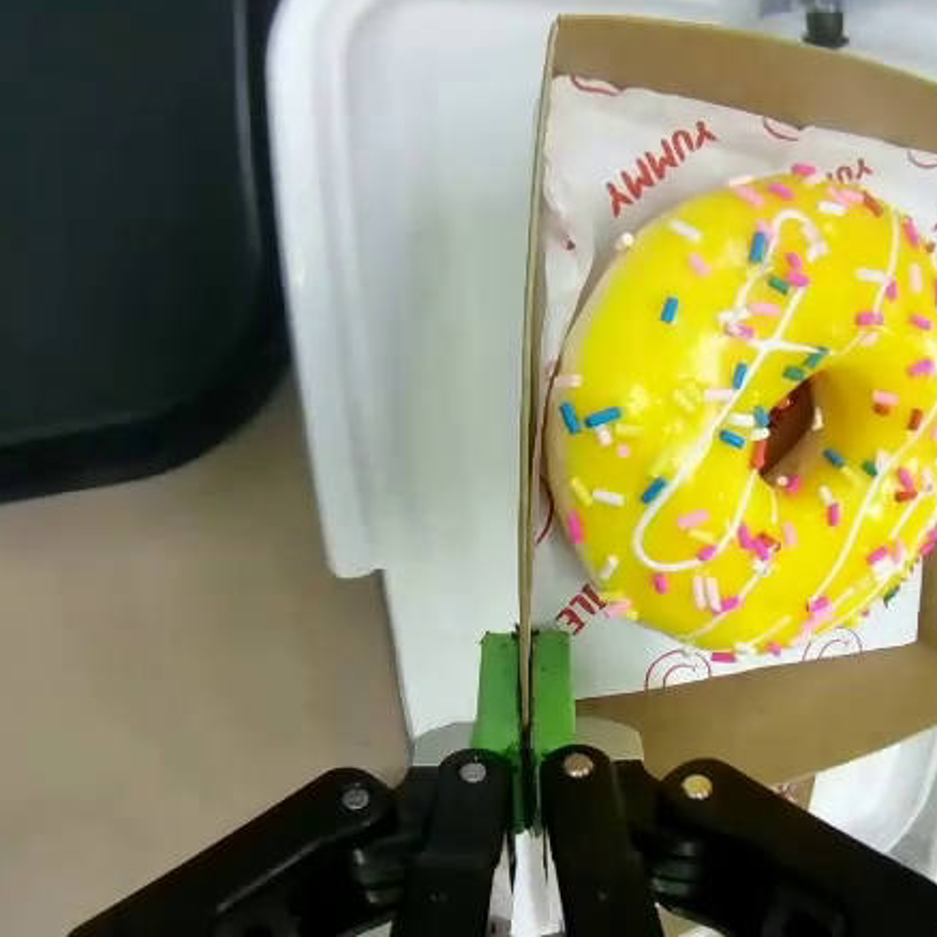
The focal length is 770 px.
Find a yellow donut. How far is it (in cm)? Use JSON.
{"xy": [781, 283], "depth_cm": 10.7}
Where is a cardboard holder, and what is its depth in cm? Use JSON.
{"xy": [781, 722], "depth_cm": 15.8}
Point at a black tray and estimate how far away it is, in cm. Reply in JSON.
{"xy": [88, 315], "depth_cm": 18.1}
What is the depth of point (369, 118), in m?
0.19
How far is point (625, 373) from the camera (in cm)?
10.8
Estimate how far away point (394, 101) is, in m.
0.19
